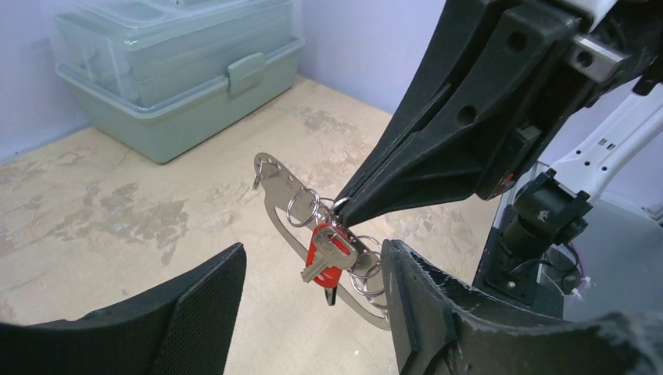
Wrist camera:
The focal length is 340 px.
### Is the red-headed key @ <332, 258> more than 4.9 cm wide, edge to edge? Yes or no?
no

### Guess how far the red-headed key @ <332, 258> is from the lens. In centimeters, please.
Along the camera's viewing axis, the red-headed key @ <332, 258> is 17.4 cm out.

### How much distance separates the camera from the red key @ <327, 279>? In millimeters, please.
Looking through the camera, the red key @ <327, 279> is about 183 mm away.

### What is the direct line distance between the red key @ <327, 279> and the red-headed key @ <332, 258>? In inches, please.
Straight-line distance, the red key @ <327, 279> to the red-headed key @ <332, 258>: 0.7 in.

